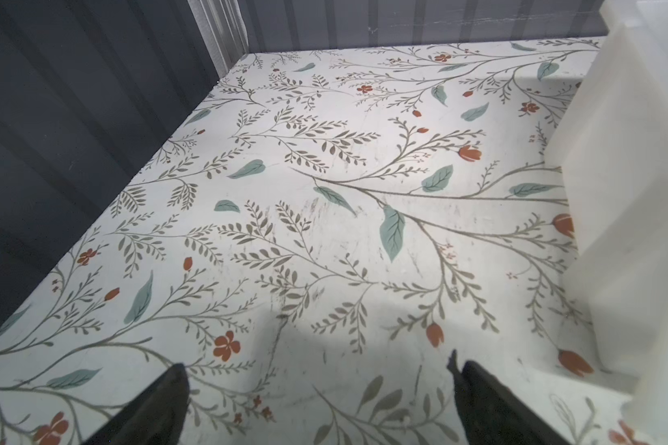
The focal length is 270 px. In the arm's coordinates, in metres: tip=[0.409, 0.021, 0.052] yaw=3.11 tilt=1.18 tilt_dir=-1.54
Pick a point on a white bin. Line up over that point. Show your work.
White bin: pixel (629, 146)
Spot straight below the gripper: (333, 402)
Gap right in the image ≈ 0.137 m
Gap up in the image ≈ 0.076 m
Image right, in the arm's axes = (cos(yaw), sin(yaw)) = (cos(3.11), sin(3.11)) = (-1.000, 0.032)
Image up, in the arm's axes = (-sin(yaw), cos(yaw)) = (-0.032, -1.000)
Move = gap right * image right + gap up * image up = 0.137 * (-1.000, 0.032) + 0.076 * (-0.032, -1.000) = (-0.139, -0.072) m
New position = tip + move = (0.409, 0.021) + (-0.139, -0.072) = (0.270, -0.051) m
Length of the move = sqrt((-0.139)^2 + (-0.072)^2) = 0.157 m
Lined up already (within 0.02 m)? 0.157 >= 0.02, so no
